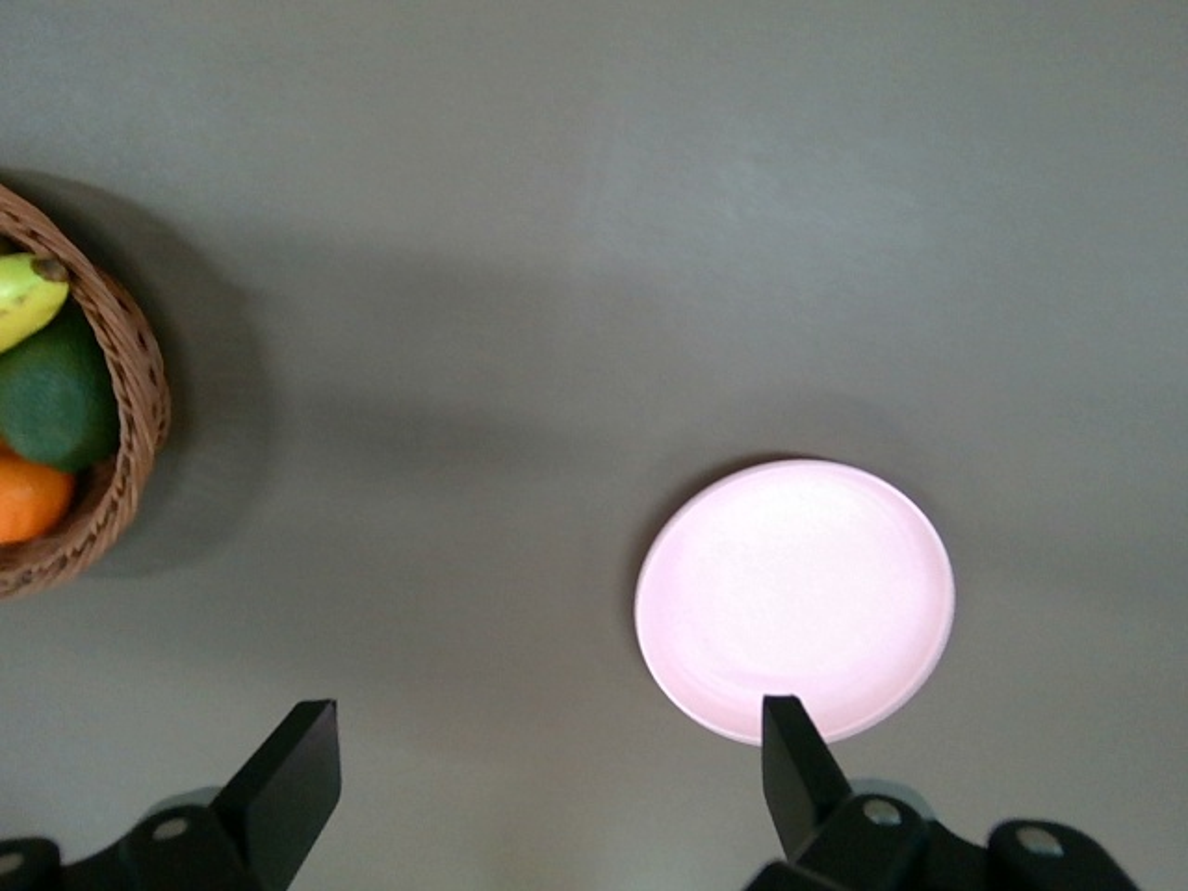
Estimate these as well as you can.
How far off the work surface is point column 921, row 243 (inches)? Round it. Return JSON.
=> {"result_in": 0}
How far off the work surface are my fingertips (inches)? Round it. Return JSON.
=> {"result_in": 11}
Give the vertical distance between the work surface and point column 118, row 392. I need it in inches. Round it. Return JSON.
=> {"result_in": 3}
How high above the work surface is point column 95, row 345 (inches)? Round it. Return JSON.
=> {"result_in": 2}
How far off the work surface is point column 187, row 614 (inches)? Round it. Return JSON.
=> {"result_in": 0}
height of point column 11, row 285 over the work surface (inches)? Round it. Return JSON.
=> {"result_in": 4}
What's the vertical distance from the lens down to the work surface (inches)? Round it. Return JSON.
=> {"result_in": 17}
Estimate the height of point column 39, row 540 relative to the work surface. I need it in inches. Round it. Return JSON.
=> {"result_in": 2}
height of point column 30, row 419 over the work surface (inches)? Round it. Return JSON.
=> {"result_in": 3}
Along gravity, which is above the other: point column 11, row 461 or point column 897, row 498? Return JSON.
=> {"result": "point column 11, row 461"}
